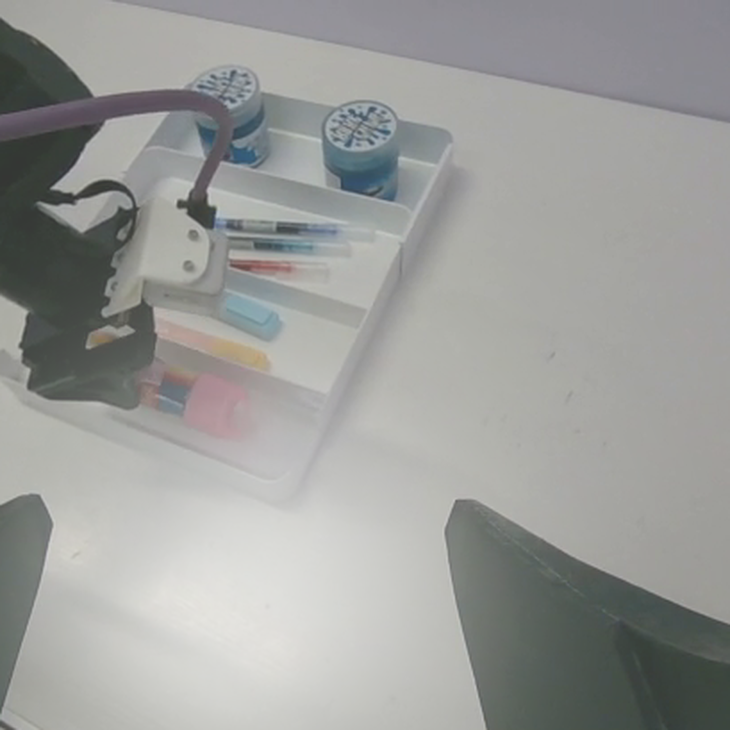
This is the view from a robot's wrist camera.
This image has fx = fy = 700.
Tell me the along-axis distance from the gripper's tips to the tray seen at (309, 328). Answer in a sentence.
The tray seen at (309, 328) lies ahead of the gripper tips, along the gripper axis, by 34 cm.
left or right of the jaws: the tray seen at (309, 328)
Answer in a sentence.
In the photo, the tray seen at (309, 328) is found to the right of the gripper.
